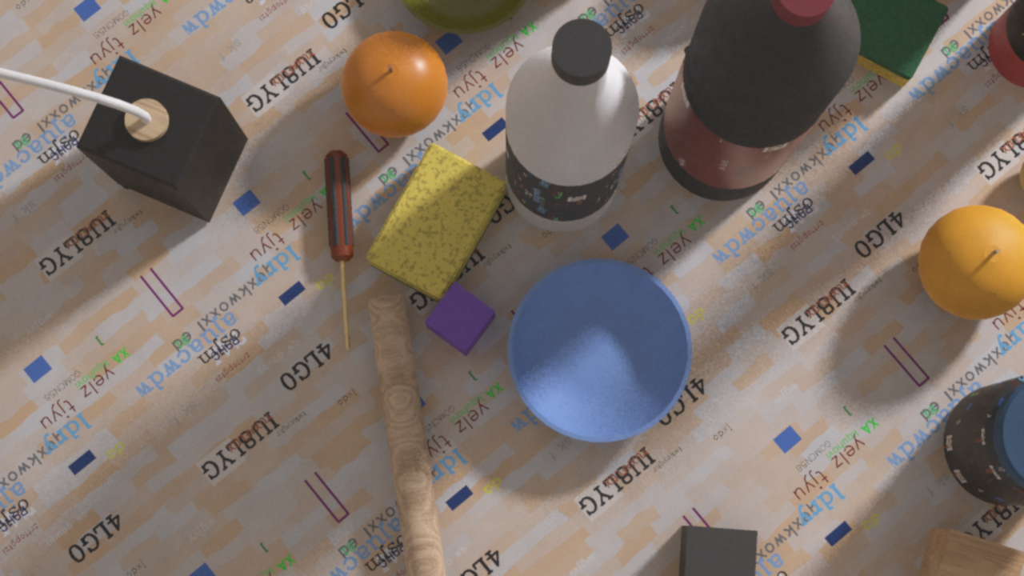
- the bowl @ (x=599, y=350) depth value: 107 centimetres
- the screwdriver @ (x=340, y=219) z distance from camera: 107 centimetres
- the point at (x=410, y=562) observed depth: 103 centimetres
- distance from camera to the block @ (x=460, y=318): 105 centimetres
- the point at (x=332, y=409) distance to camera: 107 centimetres
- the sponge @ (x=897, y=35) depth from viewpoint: 108 centimetres
